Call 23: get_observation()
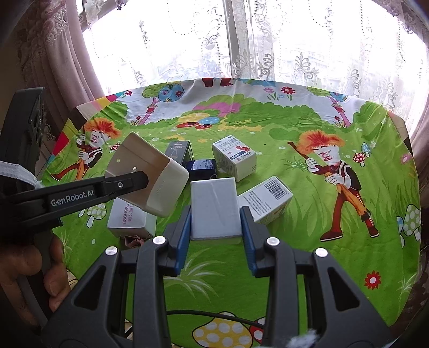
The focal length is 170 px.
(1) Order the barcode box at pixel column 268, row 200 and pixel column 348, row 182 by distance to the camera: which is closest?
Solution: barcode box at pixel column 268, row 200
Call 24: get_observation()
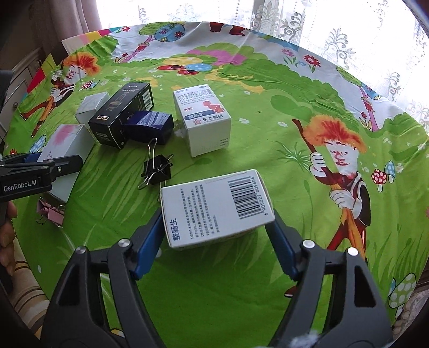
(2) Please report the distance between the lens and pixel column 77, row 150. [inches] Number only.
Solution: 5.2
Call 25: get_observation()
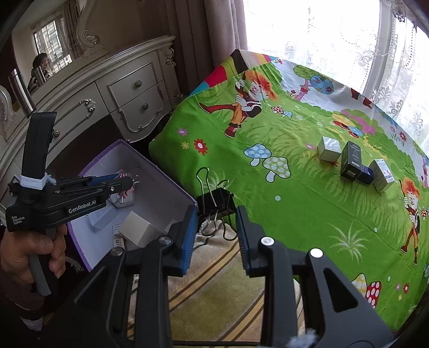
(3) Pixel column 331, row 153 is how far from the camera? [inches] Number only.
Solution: 10.9
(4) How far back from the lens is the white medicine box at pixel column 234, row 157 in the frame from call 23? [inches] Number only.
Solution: 9.5
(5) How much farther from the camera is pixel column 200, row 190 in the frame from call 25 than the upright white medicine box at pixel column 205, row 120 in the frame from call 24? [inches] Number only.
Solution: 5.6
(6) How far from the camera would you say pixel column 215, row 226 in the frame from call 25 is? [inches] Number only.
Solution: 9.0
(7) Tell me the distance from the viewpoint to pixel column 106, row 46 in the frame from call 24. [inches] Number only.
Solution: 11.9
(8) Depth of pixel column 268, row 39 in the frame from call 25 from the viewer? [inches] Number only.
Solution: 21.4
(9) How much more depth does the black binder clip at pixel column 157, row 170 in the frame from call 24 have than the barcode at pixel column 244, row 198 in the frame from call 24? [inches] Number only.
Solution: 1.1
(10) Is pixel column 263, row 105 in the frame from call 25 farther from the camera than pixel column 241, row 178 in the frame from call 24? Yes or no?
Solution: yes
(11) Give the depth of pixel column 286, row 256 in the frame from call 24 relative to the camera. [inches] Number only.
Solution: 2.9
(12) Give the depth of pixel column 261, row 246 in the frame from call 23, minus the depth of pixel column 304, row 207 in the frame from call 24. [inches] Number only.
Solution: -2.6
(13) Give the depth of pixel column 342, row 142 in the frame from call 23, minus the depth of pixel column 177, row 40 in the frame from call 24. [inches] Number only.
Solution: -2.1
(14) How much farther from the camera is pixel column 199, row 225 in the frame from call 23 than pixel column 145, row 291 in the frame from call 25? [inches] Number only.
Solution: 2.5
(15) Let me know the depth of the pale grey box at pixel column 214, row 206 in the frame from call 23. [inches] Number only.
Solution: 4.3
